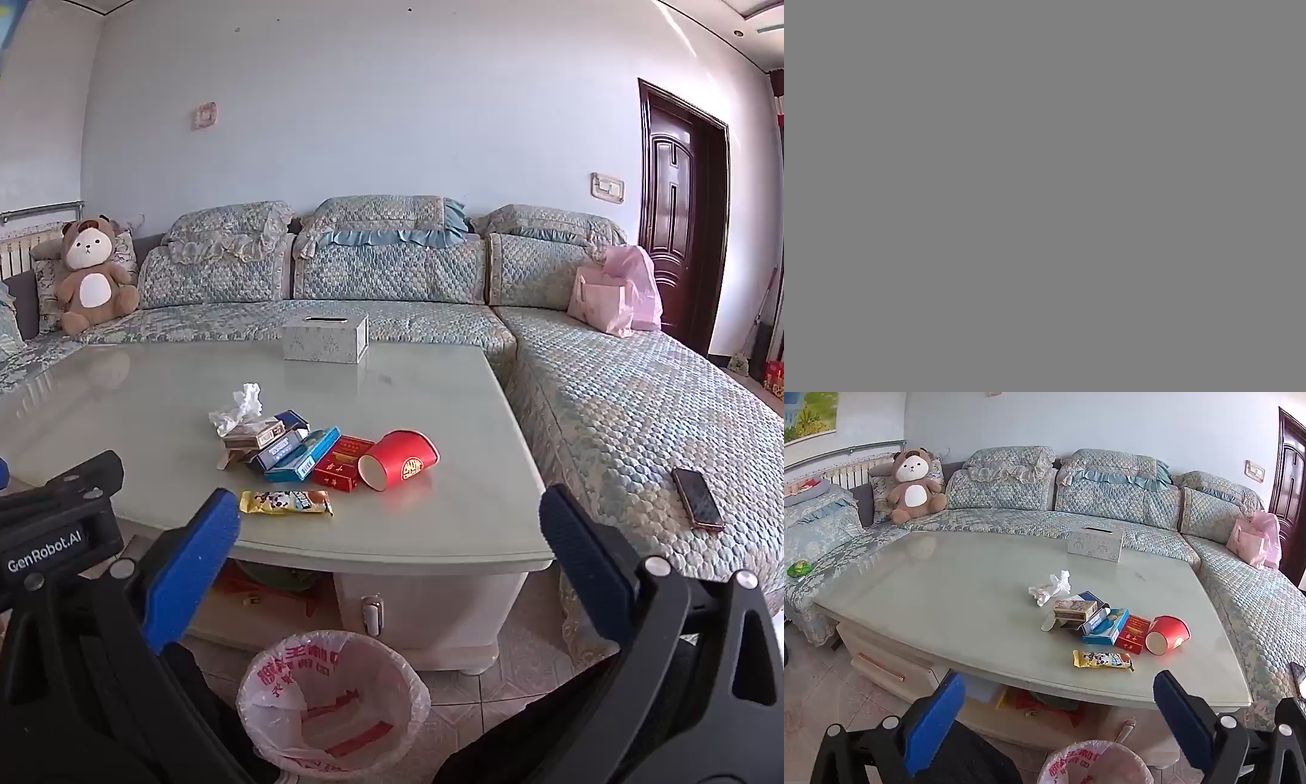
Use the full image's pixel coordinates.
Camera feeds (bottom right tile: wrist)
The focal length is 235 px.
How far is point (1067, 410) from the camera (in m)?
1.483
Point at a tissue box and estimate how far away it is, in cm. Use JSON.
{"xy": [1096, 544], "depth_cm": 78.6}
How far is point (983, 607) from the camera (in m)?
0.545
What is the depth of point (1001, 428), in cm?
165.3
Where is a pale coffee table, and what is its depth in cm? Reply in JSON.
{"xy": [947, 586], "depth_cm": 61.7}
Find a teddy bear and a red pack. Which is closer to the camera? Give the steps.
Teddy bear: pixel (914, 482), depth ≈ 146.4 cm
Red pack: pixel (1134, 634), depth ≈ 45.9 cm
Depths: 45.9 < 146.4
Answer: red pack
